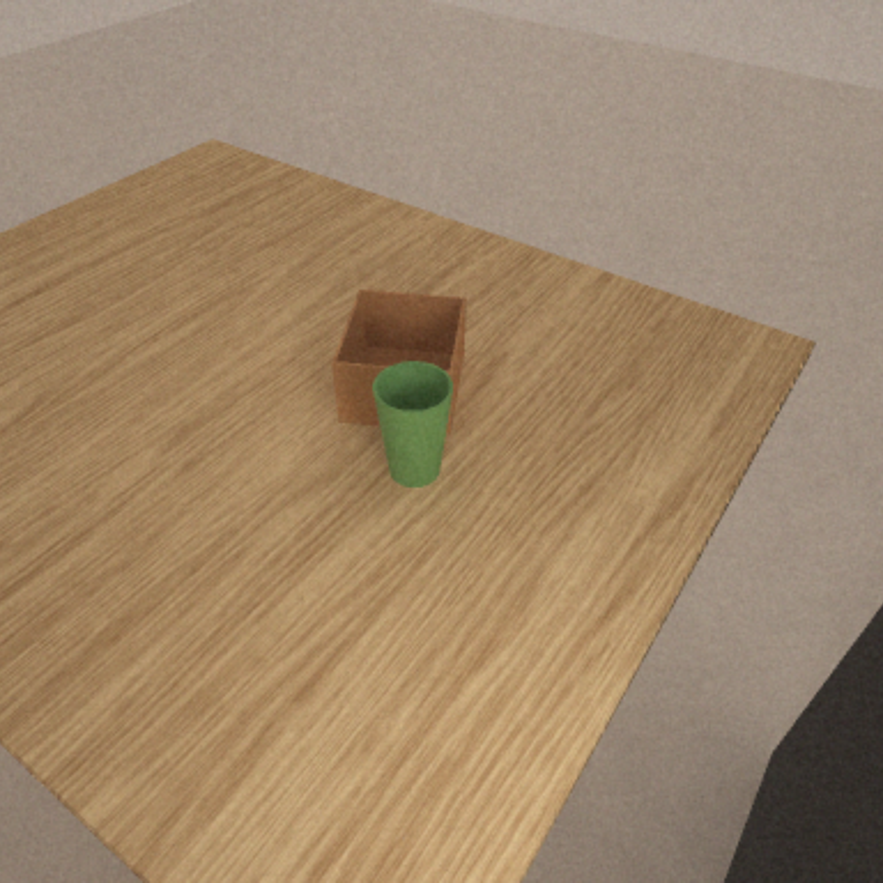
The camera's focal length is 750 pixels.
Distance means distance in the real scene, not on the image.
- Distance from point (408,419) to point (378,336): 255mm
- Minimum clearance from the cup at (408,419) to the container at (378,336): 24mm
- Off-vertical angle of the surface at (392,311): 0°
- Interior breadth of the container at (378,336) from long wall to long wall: 117mm
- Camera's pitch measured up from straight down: 46°
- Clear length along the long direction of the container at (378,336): 132mm
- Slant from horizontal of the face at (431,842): 0°
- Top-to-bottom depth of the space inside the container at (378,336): 79mm
